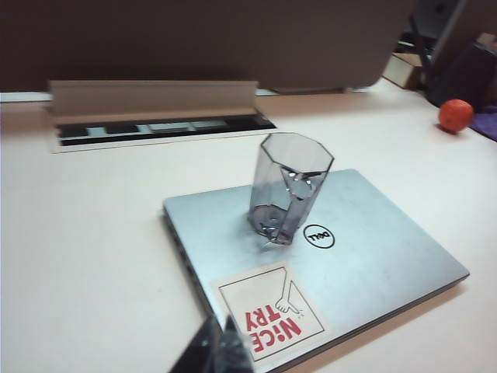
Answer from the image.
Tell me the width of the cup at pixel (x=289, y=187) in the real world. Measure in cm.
7.2

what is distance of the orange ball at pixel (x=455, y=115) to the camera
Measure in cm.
84.3

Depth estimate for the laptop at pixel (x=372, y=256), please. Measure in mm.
426

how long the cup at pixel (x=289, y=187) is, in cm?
12.4

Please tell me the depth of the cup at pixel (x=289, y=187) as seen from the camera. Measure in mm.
351

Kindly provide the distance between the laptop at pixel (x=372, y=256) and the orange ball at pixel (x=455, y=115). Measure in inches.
23.3

